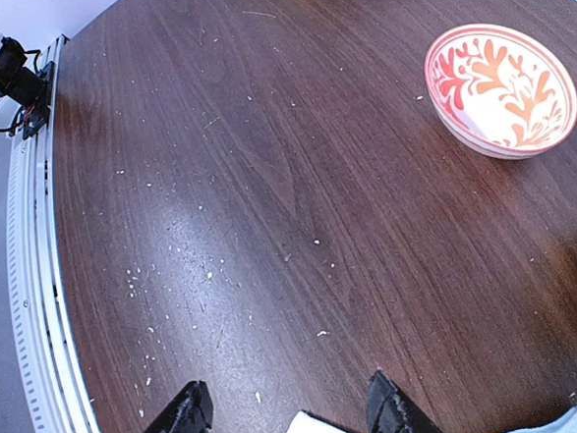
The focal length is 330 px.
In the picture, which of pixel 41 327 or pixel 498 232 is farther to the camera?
pixel 41 327

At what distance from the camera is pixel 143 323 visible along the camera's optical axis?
26.7 centimetres

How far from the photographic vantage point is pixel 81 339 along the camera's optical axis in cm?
28.4

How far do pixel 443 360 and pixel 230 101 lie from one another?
0.29 m

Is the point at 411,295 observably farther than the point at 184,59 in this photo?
No

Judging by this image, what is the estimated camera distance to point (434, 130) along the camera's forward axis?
24.6 centimetres

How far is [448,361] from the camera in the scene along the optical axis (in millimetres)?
192

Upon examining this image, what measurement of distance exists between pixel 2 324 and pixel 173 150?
0.36 m

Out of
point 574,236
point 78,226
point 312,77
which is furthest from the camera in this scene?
point 78,226

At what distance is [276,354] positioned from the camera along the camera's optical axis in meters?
0.23

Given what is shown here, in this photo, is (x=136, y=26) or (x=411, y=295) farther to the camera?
(x=136, y=26)

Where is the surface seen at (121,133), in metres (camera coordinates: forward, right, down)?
(0.358, -0.200, -0.101)

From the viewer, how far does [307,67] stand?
304 millimetres

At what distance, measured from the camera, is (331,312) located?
22.6 centimetres

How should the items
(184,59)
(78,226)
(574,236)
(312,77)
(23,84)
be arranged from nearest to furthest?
(574,236) → (312,77) → (78,226) → (184,59) → (23,84)

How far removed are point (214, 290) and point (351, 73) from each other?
0.23 meters

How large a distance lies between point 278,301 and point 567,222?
0.760 feet

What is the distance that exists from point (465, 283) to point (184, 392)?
195 millimetres

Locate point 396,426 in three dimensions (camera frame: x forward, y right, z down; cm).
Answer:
(6.9, 2.7, 5.3)

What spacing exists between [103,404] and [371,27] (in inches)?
18.21

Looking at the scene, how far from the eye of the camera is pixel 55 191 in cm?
37.0

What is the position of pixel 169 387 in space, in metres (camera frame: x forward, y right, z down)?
(0.241, -0.099, 0.143)

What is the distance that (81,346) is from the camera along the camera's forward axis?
0.28m
